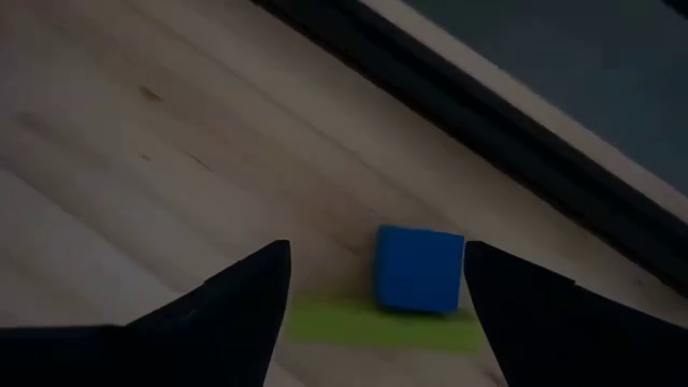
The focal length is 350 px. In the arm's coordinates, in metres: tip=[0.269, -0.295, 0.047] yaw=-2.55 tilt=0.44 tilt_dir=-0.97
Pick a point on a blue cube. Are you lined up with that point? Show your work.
Blue cube: at (419, 269)
Where the gripper would land: (375, 248)
Offset right in the picture ≈ 0.017 m
Offset up in the picture ≈ -0.008 m
Picture right, in the arm's axes = (cos(yaw), sin(yaw)) = (cos(-2.55), sin(-2.55)) = (-0.830, -0.558)
Picture up, in the arm's axes = (-sin(yaw), cos(yaw)) = (0.558, -0.830)
Move = offset right × picture right + offset up × picture up = 0.017 × (-0.830, -0.558) + (-0.008) × (0.558, -0.830) = (-0.019, -0.003) m
Target = tip + move = (0.269, -0.295) + (-0.019, -0.003) = (0.250, -0.298) m
Distance to move = √((-0.019)² + (-0.003)²) = 0.019 m
Lined up (within 0.02 m)? 0.019 < 0.02, so yes
